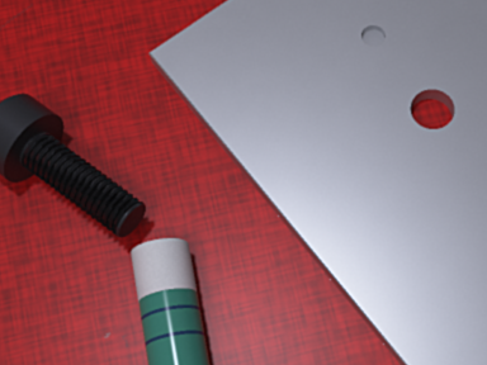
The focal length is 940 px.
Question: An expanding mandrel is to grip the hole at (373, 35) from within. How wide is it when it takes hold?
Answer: 1.0 cm

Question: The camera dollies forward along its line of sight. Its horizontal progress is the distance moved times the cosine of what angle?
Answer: 68°

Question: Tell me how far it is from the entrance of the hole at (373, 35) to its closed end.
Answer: 0.3 cm

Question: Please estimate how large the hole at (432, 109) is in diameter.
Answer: 1.7 cm

